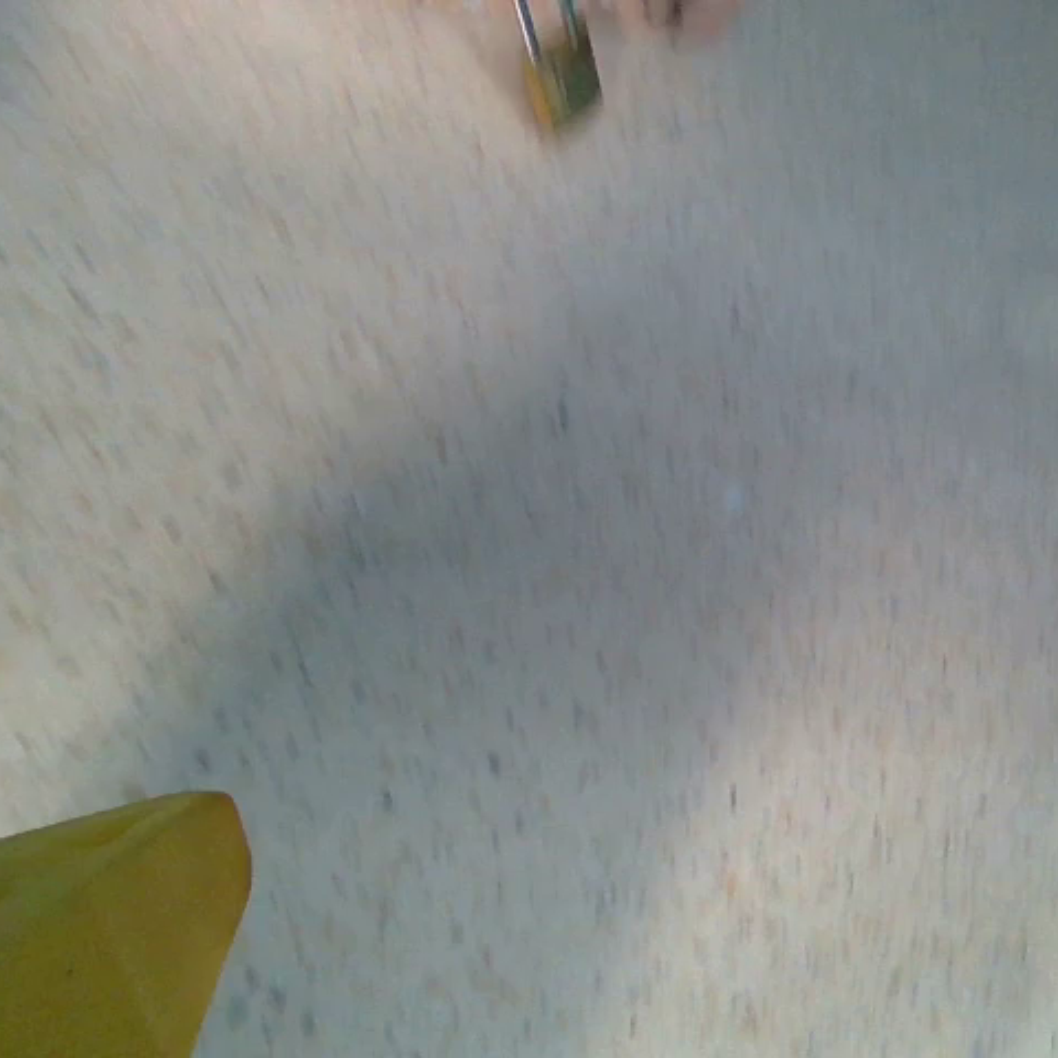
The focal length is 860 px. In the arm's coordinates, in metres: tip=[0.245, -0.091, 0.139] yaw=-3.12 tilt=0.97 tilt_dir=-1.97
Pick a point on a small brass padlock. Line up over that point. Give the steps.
Small brass padlock: pixel (560, 76)
Where the gripper would land: (378, 854)
Offset right in the image ≈ 0.022 m
Offset up in the image ≈ 0.237 m
Image right, in the arm's axes = (cos(yaw), sin(yaw)) = (cos(-3.12), sin(-3.12)) = (-1.000, -0.022)
Image up, in the arm's axes = (-sin(yaw), cos(yaw)) = (0.022, -1.000)
Move = offset right × image right + offset up × image up = 0.022 × (-1.000, -0.022) + 0.237 × (0.022, -1.000) = (-0.017, -0.237) m
New position = tip + move = (0.245, -0.091) + (-0.017, -0.237) = (0.228, -0.328) m
Distance to move = √((-0.017)² + (-0.237)²) = 0.238 m
Lined up to begin with (within 0.02 m)? 0.238 ≥ 0.02, so no
